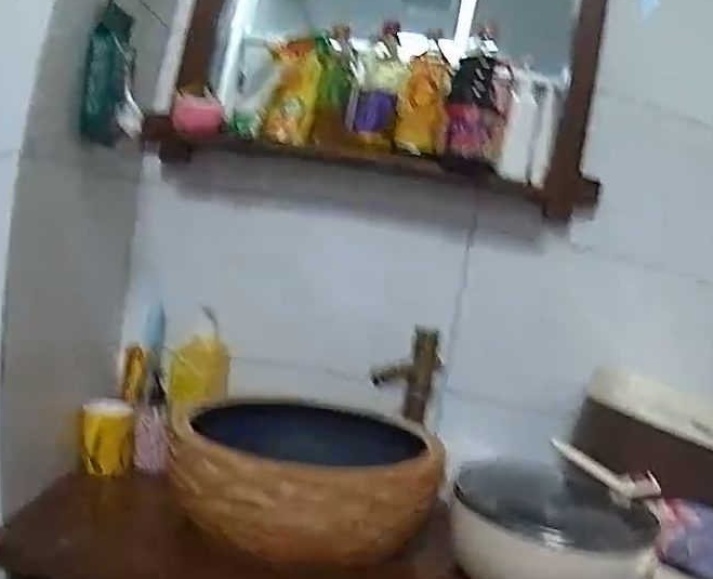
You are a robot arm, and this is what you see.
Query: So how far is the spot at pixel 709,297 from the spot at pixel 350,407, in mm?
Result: 692 mm
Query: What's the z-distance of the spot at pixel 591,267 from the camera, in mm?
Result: 1129 mm
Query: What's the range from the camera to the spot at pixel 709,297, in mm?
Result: 1118 mm
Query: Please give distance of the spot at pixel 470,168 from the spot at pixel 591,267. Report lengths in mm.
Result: 293 mm
